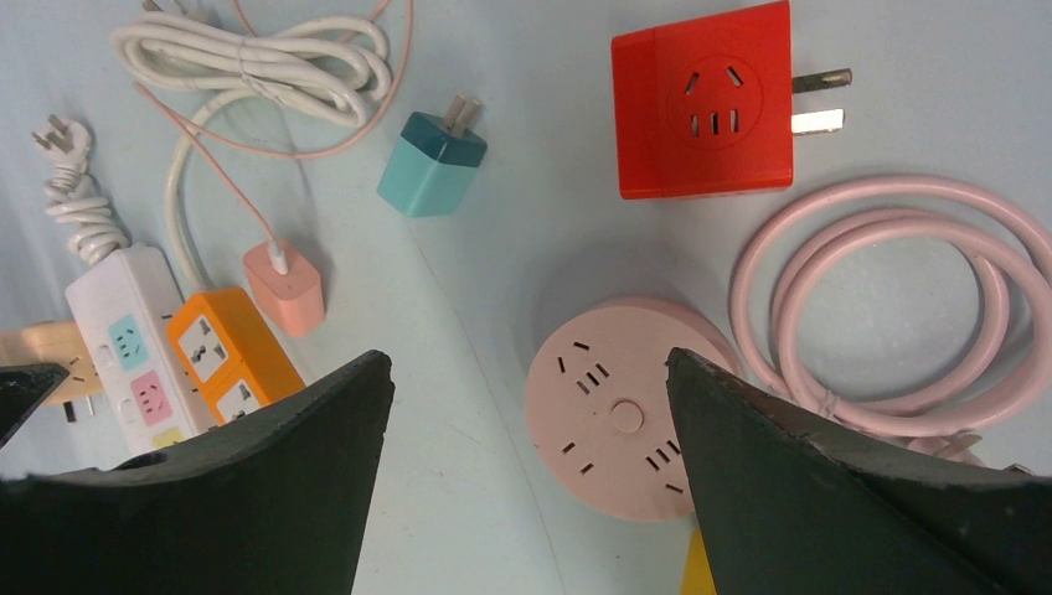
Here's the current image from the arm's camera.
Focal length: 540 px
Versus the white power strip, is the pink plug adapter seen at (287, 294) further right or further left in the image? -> right
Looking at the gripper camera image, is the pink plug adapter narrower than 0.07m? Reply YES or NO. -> YES
